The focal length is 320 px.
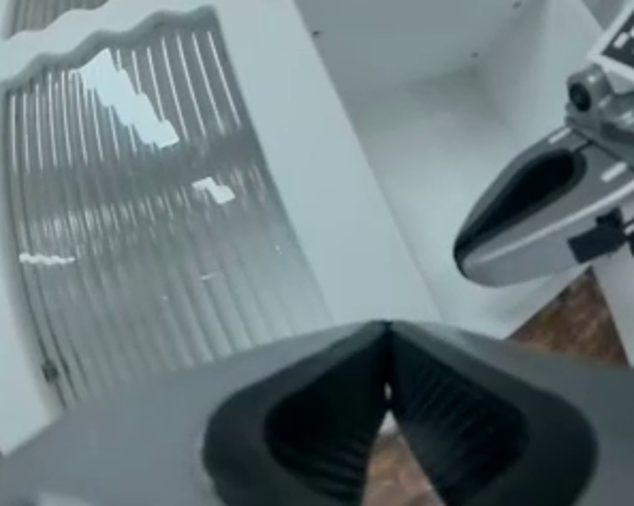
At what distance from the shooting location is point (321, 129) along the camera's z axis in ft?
0.628

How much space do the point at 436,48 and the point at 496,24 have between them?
112 millimetres

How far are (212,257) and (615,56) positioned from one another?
0.258 m

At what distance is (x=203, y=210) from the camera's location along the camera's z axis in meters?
0.202

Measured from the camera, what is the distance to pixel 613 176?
0.112 m

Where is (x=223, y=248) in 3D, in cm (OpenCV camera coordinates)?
(-5.8, -0.1, 20.1)

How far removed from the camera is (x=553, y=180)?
0.160 metres

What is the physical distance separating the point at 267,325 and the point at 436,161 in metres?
0.399

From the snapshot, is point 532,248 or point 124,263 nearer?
point 532,248

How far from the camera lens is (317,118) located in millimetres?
192

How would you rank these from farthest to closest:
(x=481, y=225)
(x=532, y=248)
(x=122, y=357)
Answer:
(x=122, y=357) > (x=481, y=225) > (x=532, y=248)

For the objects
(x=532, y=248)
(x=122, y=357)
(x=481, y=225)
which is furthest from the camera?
(x=122, y=357)

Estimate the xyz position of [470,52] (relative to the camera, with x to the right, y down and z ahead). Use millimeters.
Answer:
(258, -333, 431)

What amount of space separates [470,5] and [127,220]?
0.438 metres

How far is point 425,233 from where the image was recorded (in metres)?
0.465

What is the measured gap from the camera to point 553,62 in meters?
0.346

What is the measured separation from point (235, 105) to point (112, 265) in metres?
0.130

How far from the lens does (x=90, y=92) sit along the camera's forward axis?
19.3cm

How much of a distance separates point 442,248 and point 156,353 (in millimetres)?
399

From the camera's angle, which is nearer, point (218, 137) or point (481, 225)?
point (481, 225)

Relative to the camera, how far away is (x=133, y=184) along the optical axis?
197 millimetres

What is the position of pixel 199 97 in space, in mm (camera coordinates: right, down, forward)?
(-85, -103, 202)

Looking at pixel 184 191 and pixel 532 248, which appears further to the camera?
pixel 184 191
